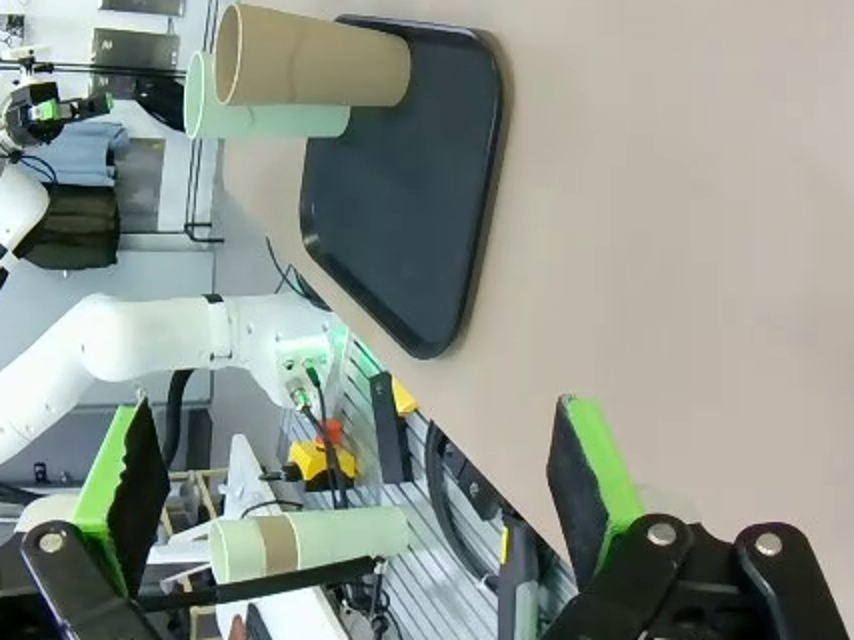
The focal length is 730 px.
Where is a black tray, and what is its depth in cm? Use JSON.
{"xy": [393, 209], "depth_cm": 64.8}
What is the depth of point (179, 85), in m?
4.250
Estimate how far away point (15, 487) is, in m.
4.826
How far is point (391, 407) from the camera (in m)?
0.921
